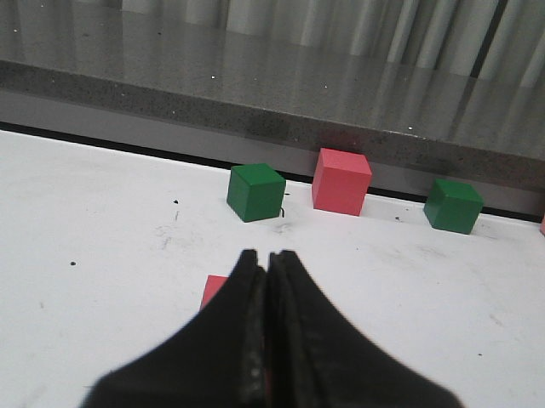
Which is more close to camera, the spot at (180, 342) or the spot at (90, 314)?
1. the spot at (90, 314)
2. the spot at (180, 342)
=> 2.
